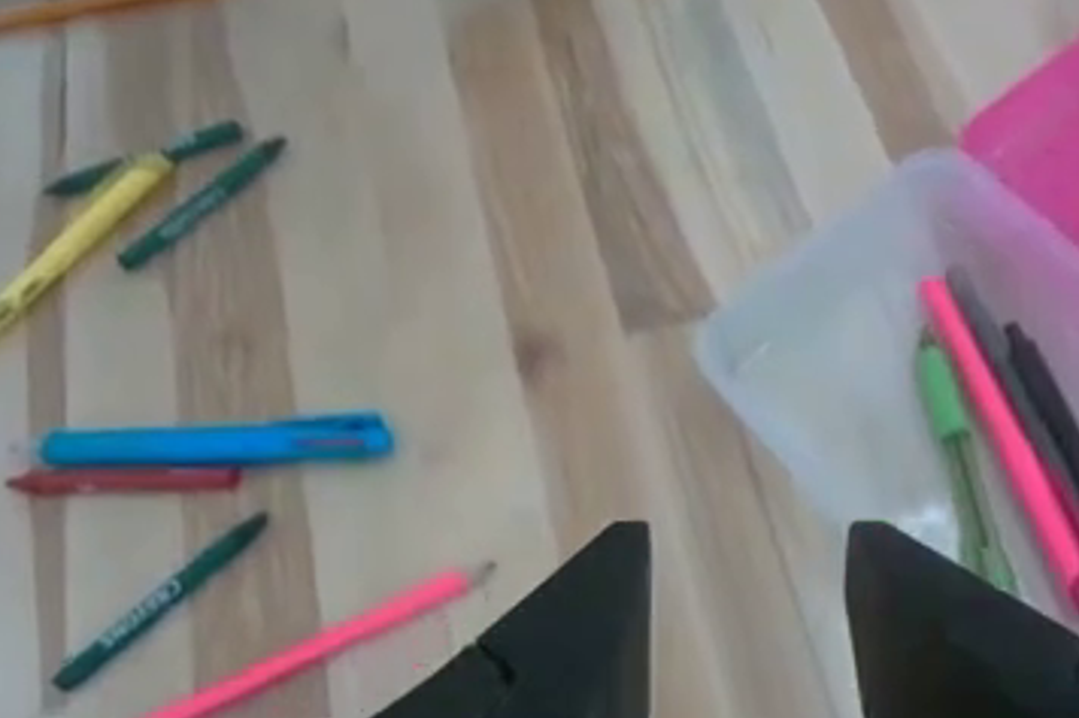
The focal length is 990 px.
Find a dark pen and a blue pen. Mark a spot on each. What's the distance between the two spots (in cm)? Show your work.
Dark pen: at (1041, 386), depth ≈ 36.1 cm
Blue pen: at (328, 434), depth ≈ 36.8 cm
Difference in the image plane ≈ 26.4 cm
Depth difference = 36.8 - 36.1 = 0.7 cm
Distance = sqrt(difference in the image plane^2 + depth difference^2) = sqrt(26.4^2 + 0.7^2) = 26.4 cm
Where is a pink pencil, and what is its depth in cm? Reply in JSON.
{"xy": [450, 586], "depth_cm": 34.8}
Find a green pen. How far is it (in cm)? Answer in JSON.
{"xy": [131, 625], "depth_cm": 34.5}
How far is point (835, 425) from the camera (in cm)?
36.8
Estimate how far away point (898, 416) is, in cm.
36.9
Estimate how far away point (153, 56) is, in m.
0.465
